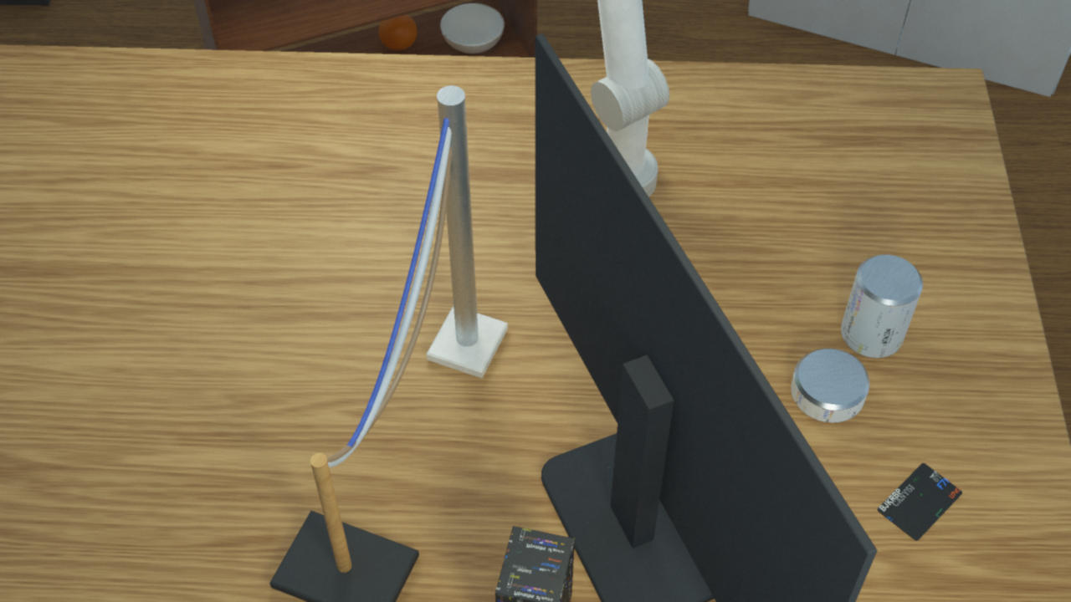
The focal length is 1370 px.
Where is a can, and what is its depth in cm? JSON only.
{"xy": [830, 385], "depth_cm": 154.7}
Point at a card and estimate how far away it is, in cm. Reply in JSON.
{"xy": [919, 502], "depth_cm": 149.6}
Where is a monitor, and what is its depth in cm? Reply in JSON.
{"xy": [671, 401], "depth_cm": 124.3}
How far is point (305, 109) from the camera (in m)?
1.866
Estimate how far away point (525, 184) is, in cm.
178.2
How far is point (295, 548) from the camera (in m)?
1.446
